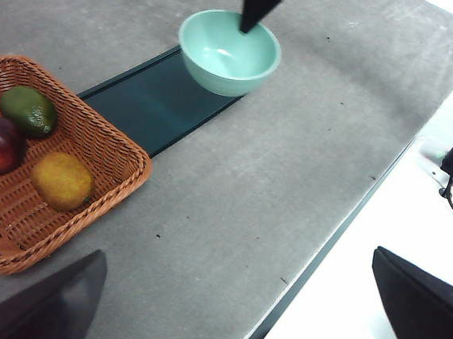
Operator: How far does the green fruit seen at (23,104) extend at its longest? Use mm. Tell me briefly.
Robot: About 73mm.
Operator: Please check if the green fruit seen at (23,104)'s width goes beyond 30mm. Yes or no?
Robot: Yes
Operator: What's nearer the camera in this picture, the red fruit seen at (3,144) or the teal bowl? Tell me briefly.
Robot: The red fruit, it seems.
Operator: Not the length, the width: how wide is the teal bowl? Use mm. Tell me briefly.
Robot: Around 137mm across.
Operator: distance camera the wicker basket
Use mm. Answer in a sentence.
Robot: It's roughly 407mm from the lens.
